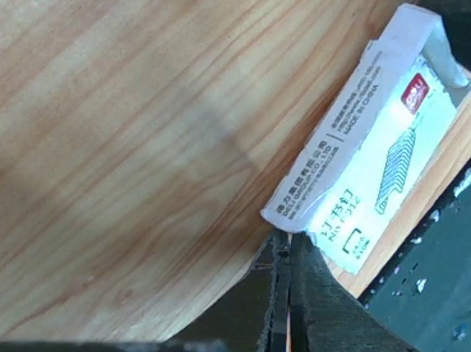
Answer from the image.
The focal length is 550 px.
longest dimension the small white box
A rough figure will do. roughly 6 cm
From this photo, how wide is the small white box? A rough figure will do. roughly 3 cm
